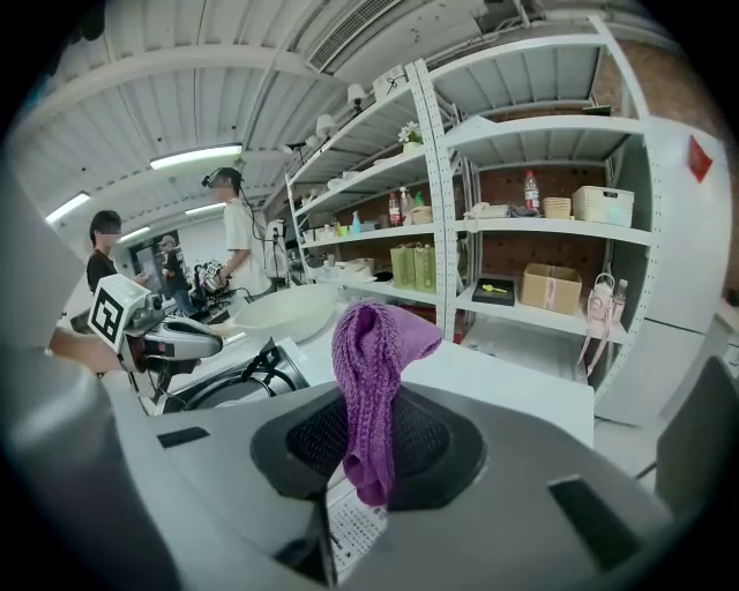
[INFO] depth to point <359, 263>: 1.73 m
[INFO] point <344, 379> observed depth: 0.09 m
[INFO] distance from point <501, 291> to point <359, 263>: 1.25 m
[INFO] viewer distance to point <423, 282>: 1.10 m
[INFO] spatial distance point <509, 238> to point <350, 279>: 1.40 m
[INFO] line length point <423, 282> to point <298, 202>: 2.09 m
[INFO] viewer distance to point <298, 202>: 2.16 m
